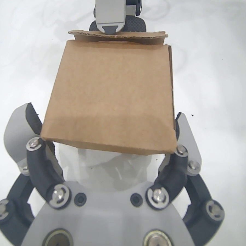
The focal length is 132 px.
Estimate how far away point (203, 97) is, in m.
0.17
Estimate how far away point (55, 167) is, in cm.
8.1
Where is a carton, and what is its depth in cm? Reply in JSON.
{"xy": [112, 92], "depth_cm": 8.4}
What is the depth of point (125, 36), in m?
0.10
